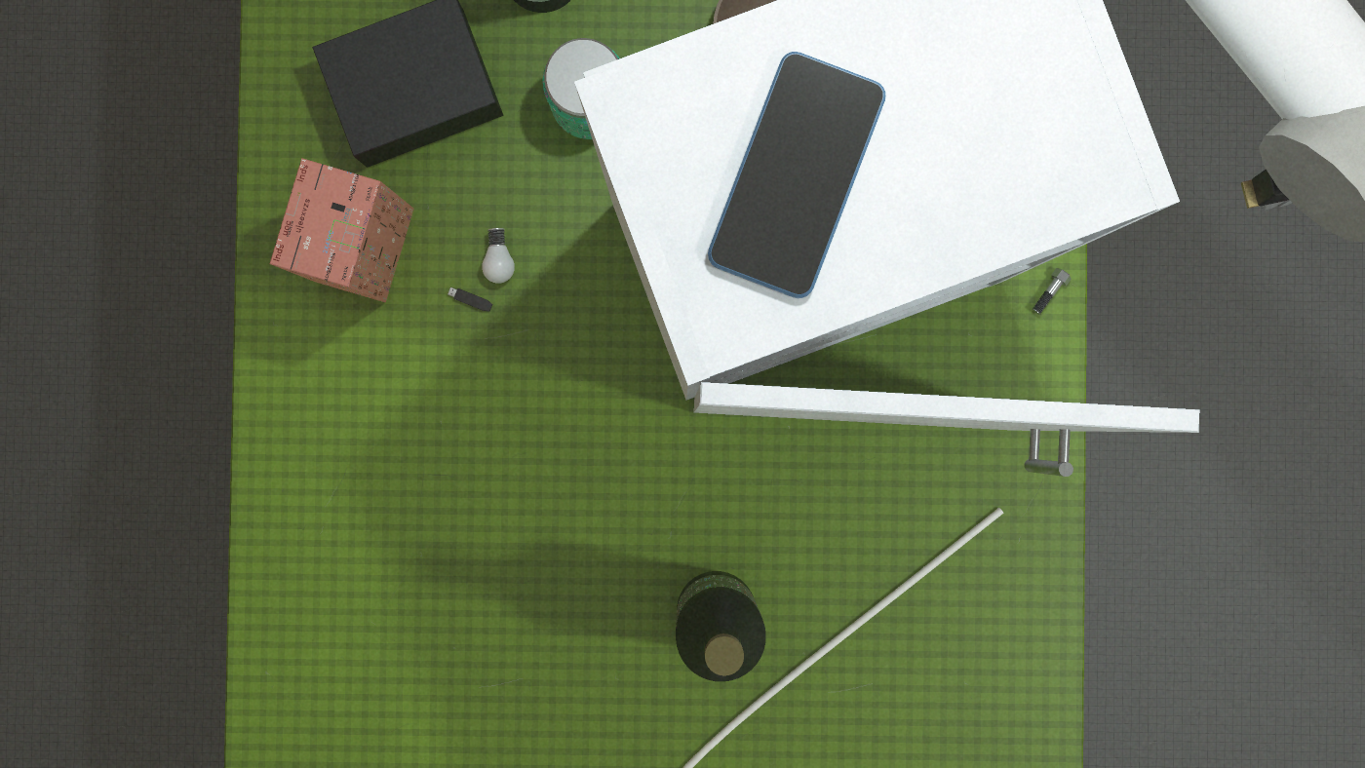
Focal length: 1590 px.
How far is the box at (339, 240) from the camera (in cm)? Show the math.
Real span: about 9.8 cm
Edges: (326, 285), (359, 176)
Span in the image = sqrt((359 - 326)^2 + (285 - 176)^2) = 114 px
Depth = focal length * real span / span in the image = 1590 * 9.8 / 114 = 136.7 cm
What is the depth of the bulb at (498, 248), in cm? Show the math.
Real span: about 5.2 cm
Edges: (498, 228), (498, 283)
Span in the image = 283 - 228 = 55 px
Depth = focal length * real span / span in the image = 1590 * 5.2 / 55 = 150.3 cm
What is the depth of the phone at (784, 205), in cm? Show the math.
Real span: about 14.3 cm
Edges: (755, 283), (838, 66)
Span in the image = sqrt((838 - 755)^2 + (283 - 66)^2) = 232 px
Depth = focal length * real span / span in the image = 1590 * 14.3 / 232 = 98.0 cm
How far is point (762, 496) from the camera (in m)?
1.53
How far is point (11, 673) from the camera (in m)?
2.21
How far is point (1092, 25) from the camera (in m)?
0.99
